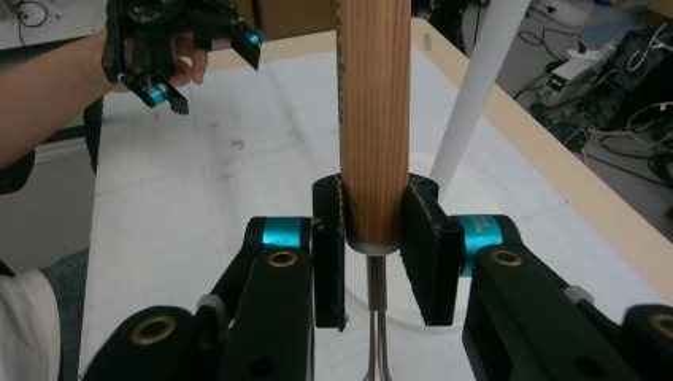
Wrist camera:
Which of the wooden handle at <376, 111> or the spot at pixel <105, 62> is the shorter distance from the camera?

The wooden handle at <376, 111>

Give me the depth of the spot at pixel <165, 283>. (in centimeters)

32.4 cm

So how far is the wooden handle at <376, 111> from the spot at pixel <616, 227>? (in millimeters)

422 mm

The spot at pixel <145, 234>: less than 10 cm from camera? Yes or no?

No

